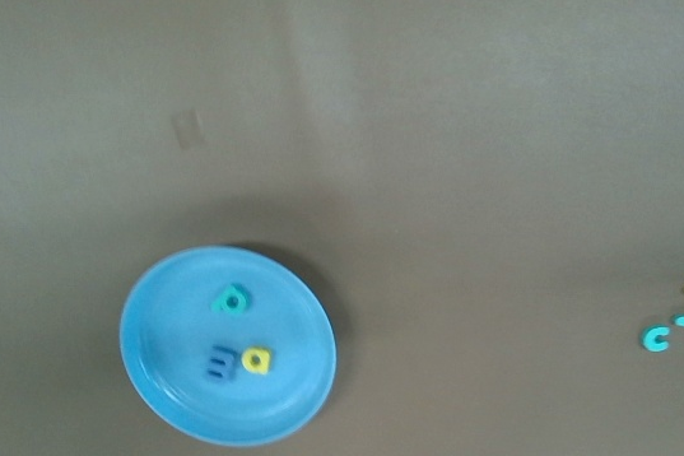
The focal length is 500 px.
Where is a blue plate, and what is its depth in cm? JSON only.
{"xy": [228, 350], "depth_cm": 46.6}
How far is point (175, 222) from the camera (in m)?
0.435
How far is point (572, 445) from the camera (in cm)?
50.4
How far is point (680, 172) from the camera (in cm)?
41.4
